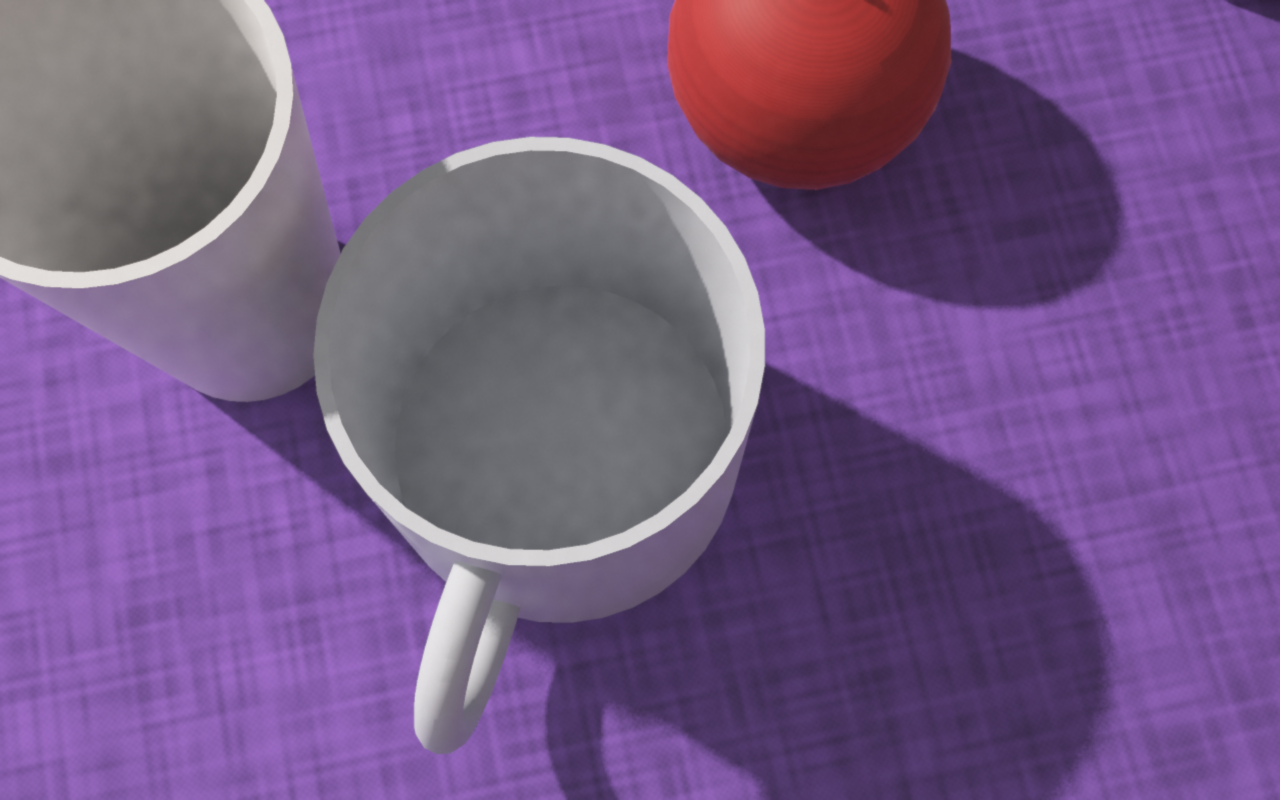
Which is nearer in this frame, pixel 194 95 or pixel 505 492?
pixel 194 95

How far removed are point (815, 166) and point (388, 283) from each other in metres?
0.11

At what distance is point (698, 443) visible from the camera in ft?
1.21

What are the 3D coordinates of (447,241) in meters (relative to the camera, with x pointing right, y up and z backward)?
(-0.044, 0.036, -0.331)

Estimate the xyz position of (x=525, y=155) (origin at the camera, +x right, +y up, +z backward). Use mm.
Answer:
(-24, 51, -304)

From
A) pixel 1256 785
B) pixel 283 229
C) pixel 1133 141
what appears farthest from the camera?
pixel 1133 141

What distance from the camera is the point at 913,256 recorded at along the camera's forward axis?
0.39 m

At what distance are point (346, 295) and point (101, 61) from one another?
0.08m

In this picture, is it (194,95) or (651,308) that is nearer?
(194,95)

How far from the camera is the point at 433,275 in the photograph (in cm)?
34.1

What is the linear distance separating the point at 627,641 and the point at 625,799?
3.8 cm

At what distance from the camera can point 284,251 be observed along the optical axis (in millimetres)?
299

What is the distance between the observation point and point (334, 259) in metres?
0.35

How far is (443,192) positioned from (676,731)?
0.14 metres

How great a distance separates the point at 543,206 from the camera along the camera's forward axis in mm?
330

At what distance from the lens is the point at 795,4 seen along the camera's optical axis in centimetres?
33.4

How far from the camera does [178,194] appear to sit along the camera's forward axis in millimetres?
365

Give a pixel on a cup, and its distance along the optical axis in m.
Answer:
(153, 171), 0.352 m
